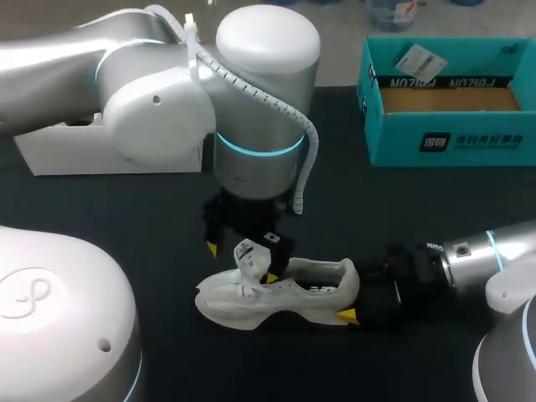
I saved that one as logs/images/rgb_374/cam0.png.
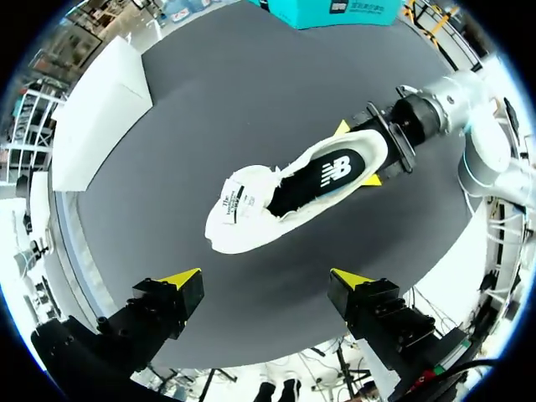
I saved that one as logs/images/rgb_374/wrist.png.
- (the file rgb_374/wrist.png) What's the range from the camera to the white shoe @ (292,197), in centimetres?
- About 26.0 centimetres
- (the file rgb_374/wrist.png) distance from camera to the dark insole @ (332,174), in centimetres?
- About 24.9 centimetres
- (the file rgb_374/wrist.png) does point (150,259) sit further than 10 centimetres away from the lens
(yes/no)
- Yes
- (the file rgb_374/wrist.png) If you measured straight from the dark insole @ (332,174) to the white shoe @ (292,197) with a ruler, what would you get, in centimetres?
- About 6.9 centimetres
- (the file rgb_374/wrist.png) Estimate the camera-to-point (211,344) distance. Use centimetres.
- About 33.1 centimetres
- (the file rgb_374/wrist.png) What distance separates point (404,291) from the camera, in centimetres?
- About 28.2 centimetres
